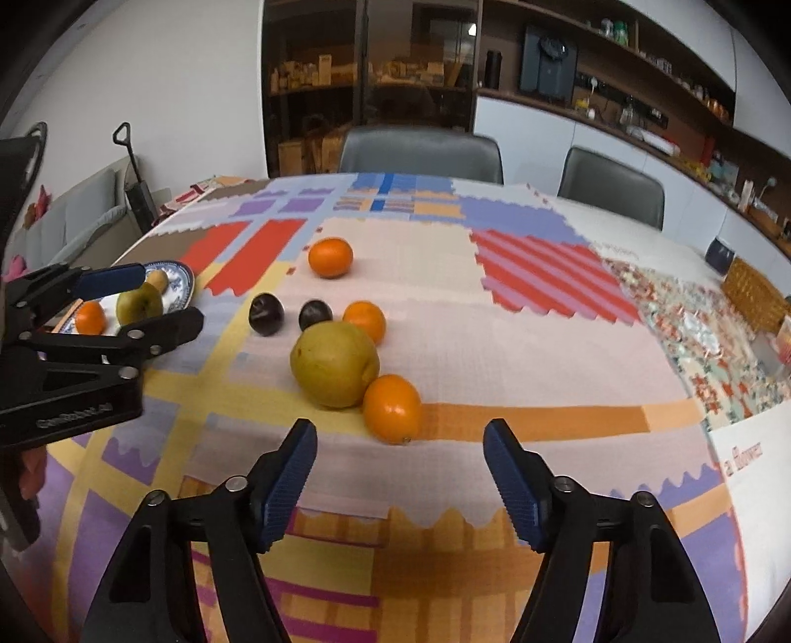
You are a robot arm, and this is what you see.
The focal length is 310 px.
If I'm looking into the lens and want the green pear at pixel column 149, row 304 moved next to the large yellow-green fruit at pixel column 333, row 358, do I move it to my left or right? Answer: Left
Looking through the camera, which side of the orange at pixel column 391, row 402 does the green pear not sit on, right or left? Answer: Right
